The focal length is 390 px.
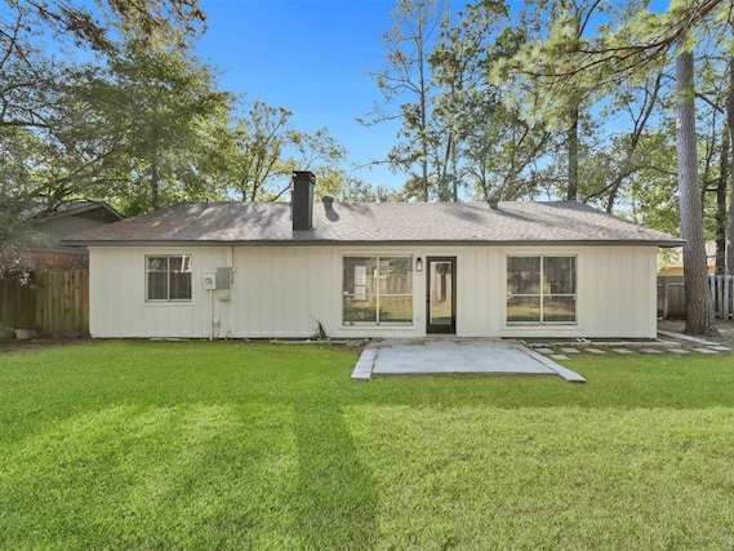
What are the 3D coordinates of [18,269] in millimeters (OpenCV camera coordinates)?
(-7245, -133, 8127)

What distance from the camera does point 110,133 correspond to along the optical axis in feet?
30.3

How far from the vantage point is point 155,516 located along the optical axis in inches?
85.2

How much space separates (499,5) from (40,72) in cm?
1603

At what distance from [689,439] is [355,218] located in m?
7.49

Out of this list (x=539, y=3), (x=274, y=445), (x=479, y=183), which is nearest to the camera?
(x=274, y=445)

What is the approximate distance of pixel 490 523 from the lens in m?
2.10

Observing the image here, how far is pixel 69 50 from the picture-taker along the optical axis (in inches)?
321

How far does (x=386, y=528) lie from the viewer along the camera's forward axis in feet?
6.74

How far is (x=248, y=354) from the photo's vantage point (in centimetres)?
677

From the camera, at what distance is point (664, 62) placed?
4556 millimetres

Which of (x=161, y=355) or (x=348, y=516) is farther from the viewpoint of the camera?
(x=161, y=355)

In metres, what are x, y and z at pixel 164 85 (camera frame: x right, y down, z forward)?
(-6.51, -6.10, 12.50)

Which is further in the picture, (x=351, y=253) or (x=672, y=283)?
(x=672, y=283)

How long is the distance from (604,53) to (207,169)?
44.1 feet

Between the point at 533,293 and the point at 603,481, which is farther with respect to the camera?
the point at 533,293

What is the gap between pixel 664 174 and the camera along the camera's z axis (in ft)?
54.2

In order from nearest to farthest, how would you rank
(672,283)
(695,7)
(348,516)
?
(348,516), (695,7), (672,283)

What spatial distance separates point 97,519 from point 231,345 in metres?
5.73

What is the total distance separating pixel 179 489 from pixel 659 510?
2867mm

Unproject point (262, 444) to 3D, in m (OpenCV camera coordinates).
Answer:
(-0.82, 1.32, 3.03)

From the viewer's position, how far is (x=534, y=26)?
599 inches

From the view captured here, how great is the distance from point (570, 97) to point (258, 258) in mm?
6322
